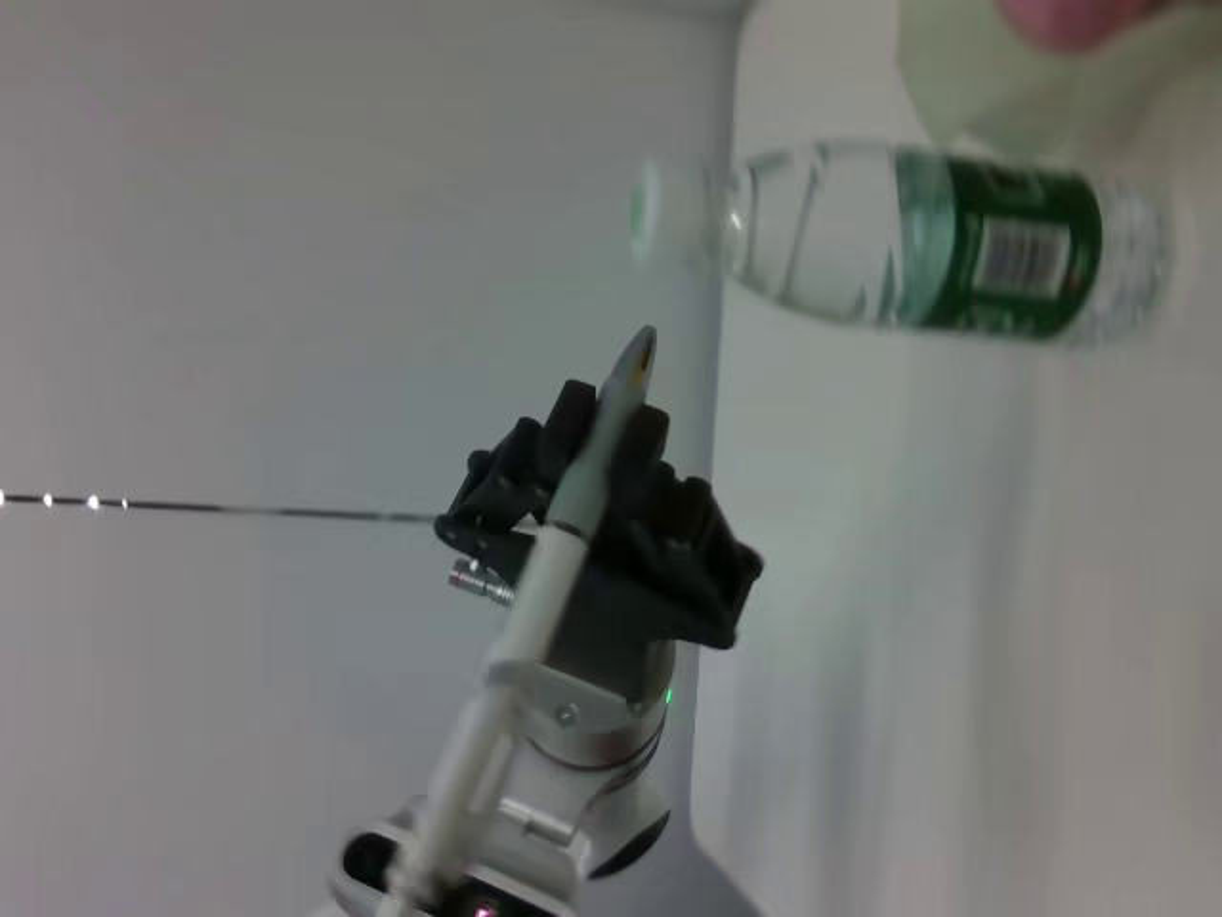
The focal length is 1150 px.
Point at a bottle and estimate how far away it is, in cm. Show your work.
Pixel: (850, 234)
Edges: (632, 210), (1166, 263)
Span in pixels = sqrt((1166 - 632)**2 + (263 - 210)**2) = 537 px
Real span ~ 18.0 cm
Distance from the camera = focal length * real span / span in pixels = 1150 * 18.0 / 537 = 38.5 cm
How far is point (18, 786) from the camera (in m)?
0.774
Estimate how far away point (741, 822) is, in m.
0.750
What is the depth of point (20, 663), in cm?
77.4
